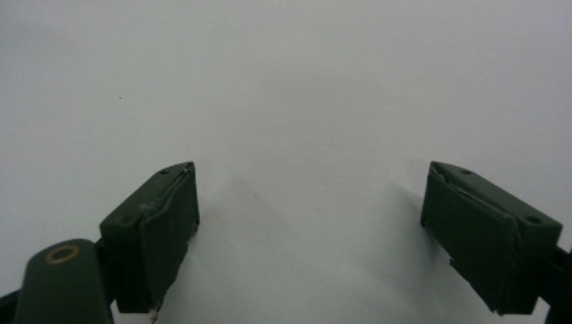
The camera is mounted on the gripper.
Which one's nearer, pixel (467,249) or pixel (567,178)? pixel (467,249)
how far away is pixel (87,164) from the camera in this shot
Answer in cm. A rough figure will do. 11 centimeters
Range to pixel (116,161)? Answer in cm. A rough figure will do. 12 centimeters
From the camera, how far is pixel (250,257)? Answer in cm. A rough figure will do. 10 centimeters
How far would I have to move to get from pixel (467,249) to pixel (545,172) in a straight line? Answer in cm. A rough figure will do. 7 centimeters
What's the camera's distance to pixel (545,172)? Answer in cm. A rough figure will do. 11 centimeters
